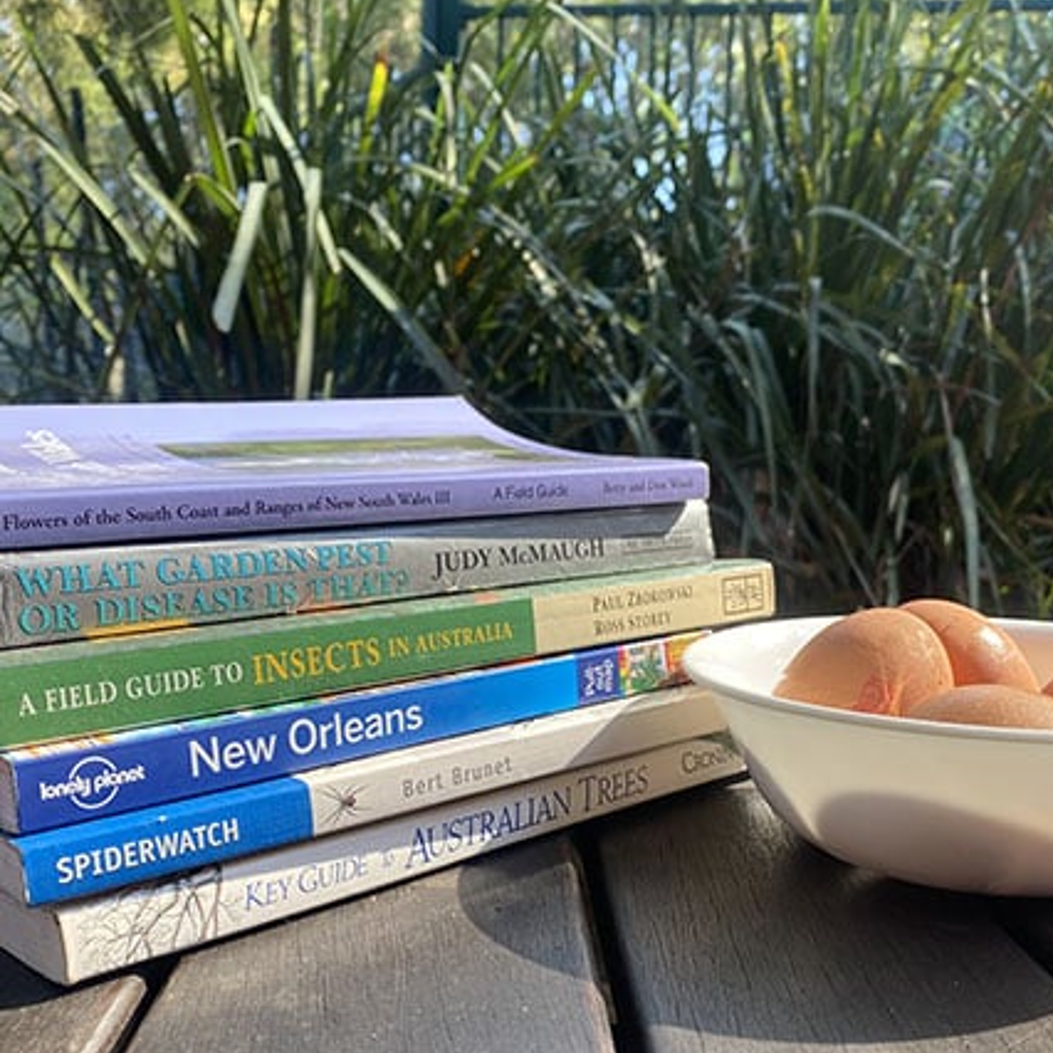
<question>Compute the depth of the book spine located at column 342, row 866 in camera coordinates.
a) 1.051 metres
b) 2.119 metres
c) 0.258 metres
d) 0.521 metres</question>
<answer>d</answer>
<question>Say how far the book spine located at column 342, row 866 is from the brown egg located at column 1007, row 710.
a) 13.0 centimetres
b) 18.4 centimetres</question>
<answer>b</answer>
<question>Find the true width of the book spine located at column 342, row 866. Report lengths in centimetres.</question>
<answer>1.7 centimetres.</answer>
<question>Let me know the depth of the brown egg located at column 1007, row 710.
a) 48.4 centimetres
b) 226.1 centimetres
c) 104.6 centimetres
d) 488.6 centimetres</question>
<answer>a</answer>
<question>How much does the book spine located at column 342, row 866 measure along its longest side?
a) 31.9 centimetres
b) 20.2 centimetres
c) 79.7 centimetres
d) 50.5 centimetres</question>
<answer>b</answer>
